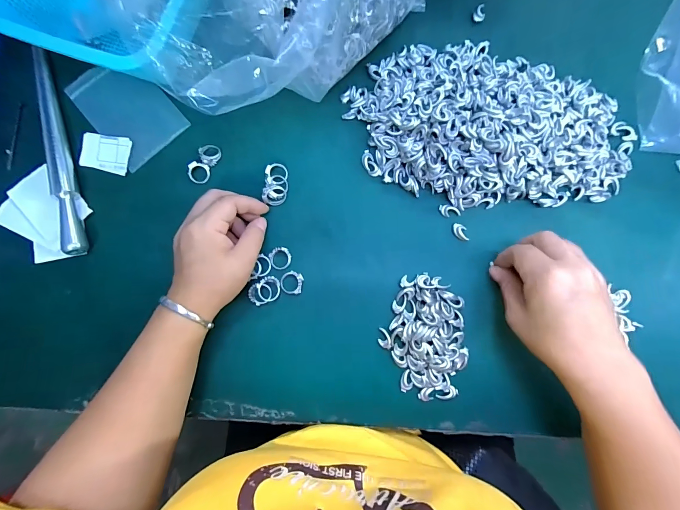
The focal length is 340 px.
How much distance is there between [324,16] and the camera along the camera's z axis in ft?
1.023

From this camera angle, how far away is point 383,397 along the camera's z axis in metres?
0.318

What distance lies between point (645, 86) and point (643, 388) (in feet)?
0.995

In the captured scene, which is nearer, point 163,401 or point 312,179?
point 163,401

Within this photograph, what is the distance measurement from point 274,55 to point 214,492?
0.347m

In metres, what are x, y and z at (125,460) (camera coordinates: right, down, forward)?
(-0.161, 0.154, 0.253)

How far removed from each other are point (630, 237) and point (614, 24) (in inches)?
9.13

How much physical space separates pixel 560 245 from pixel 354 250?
17.5cm

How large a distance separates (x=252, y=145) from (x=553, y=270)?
11.78 inches

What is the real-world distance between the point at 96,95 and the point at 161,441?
35.5 centimetres

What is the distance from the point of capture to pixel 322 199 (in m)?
0.346

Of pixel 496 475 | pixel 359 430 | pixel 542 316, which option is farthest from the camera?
pixel 496 475

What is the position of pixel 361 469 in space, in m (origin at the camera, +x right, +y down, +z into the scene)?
(0.015, 0.150, 0.237)

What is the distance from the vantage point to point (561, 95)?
0.330m

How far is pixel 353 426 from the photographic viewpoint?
12.30 inches

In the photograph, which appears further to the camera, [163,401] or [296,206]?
[296,206]

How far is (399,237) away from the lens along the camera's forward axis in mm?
338

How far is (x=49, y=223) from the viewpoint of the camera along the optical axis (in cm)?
33.6

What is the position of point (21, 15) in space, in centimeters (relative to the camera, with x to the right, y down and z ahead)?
(-29.9, -22.5, 31.8)

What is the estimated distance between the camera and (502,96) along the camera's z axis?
0.324m

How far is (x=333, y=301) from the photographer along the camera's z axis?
33.0 cm

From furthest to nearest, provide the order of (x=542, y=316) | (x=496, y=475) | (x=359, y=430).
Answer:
(x=496, y=475) → (x=359, y=430) → (x=542, y=316)

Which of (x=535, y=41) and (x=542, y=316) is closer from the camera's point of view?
(x=542, y=316)
